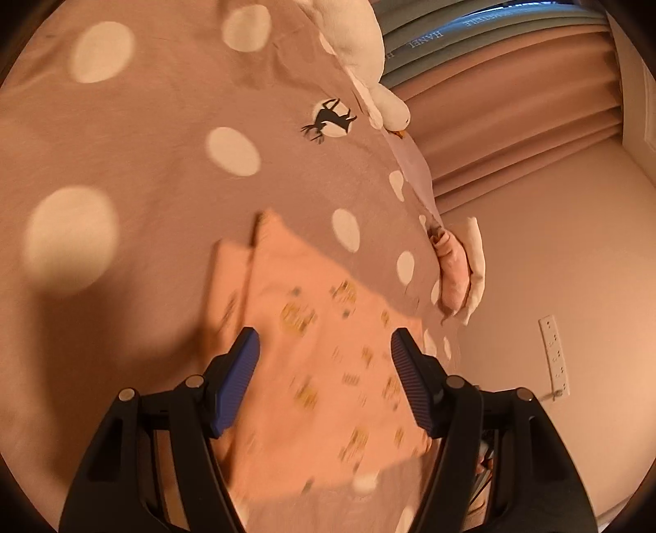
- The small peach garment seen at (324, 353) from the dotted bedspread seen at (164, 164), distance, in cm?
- Around 22.7 cm.
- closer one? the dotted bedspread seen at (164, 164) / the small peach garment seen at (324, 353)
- Closer: the dotted bedspread
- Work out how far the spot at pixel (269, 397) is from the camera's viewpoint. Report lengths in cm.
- About 16.8 cm.
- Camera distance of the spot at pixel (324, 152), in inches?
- 13.3 in, roughly.
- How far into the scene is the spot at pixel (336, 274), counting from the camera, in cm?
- It's roughly 29.9 cm from the lens.
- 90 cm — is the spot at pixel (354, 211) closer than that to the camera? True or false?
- true
